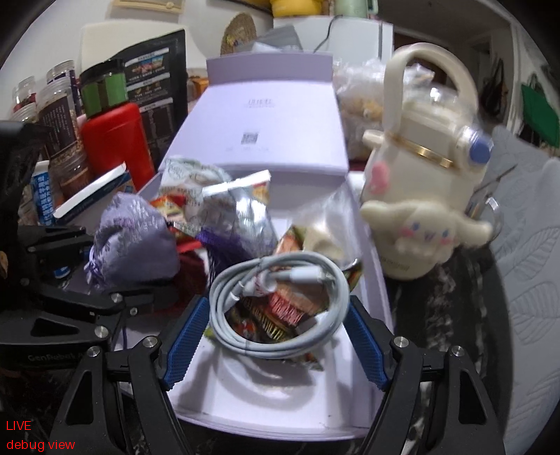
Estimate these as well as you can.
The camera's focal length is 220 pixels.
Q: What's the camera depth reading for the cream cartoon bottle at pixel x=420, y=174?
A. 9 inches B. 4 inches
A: B.
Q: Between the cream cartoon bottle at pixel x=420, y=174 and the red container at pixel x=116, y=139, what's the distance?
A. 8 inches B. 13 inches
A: B.
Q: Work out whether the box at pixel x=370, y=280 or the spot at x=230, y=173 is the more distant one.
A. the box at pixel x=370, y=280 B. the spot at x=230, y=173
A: B.
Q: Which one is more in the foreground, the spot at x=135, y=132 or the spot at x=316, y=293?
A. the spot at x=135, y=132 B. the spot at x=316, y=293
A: B.
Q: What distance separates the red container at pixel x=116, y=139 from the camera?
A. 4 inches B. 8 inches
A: B.
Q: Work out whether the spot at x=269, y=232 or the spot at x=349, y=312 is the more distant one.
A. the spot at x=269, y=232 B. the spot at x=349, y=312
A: A.
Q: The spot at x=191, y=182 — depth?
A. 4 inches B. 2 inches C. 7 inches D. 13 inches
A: C.
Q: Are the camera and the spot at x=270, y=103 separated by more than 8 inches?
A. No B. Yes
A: B.
